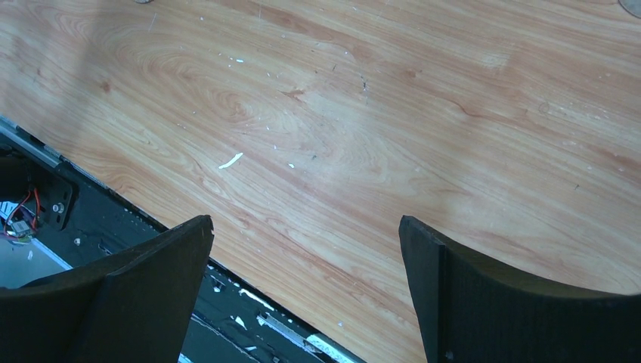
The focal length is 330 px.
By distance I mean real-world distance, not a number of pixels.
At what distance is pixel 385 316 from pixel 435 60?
0.235 m

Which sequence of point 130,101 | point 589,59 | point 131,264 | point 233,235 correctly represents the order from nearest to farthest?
point 131,264, point 589,59, point 233,235, point 130,101

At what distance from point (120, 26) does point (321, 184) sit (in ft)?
1.063

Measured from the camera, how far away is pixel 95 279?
0.075 m

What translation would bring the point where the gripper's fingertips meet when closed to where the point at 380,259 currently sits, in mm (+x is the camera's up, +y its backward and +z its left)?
(-54, -154, -65)

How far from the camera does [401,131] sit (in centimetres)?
29.1

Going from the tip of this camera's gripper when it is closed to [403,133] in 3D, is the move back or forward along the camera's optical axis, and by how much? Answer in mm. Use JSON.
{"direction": "forward", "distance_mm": 142}

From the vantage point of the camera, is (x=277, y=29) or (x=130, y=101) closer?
(x=277, y=29)

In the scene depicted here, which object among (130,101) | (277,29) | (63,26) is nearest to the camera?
(277,29)

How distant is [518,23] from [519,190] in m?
0.134

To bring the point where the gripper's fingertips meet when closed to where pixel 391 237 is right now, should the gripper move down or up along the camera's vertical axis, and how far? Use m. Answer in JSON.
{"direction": "down", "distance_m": 0.034}

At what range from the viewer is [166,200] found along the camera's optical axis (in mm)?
385

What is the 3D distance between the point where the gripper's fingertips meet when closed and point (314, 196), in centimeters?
17.3

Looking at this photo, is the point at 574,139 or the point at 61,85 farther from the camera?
the point at 61,85

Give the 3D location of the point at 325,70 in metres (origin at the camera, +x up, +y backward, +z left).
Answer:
(0.105, -0.313, -0.008)

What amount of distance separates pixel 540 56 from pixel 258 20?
258 mm

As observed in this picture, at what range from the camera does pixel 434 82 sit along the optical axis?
11.05 inches

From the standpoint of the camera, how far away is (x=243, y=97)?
344mm

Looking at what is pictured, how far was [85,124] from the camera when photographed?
0.425 m

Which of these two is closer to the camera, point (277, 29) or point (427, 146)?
point (427, 146)

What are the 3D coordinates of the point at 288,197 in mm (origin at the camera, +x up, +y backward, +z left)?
(-17, -331, 30)

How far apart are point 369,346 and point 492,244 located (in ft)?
0.489

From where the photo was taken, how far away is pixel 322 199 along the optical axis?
319mm

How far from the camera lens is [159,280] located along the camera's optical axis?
10.0 cm

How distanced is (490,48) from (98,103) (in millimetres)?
450

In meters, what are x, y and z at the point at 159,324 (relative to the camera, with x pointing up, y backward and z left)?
(-0.045, -0.100, 0.049)

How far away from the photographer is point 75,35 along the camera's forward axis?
1.386 ft
